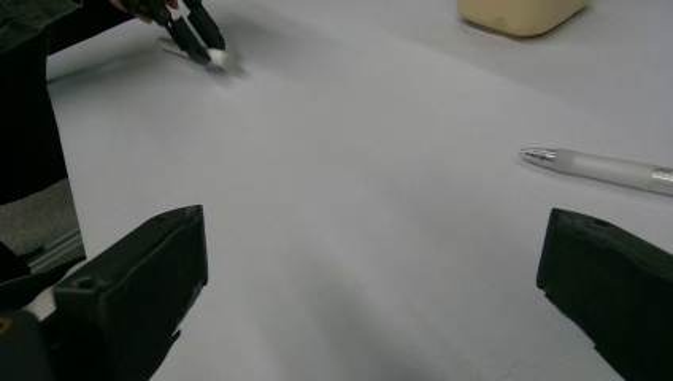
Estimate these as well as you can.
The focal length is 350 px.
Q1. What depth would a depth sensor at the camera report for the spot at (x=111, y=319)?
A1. 5.4 cm.

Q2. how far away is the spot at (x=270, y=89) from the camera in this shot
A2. 27.9 cm.

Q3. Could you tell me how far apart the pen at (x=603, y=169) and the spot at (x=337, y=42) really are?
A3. 22.2 cm.

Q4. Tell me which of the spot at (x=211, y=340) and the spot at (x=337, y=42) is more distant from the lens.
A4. The spot at (x=337, y=42).

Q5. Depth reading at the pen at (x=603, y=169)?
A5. 16.1 cm.

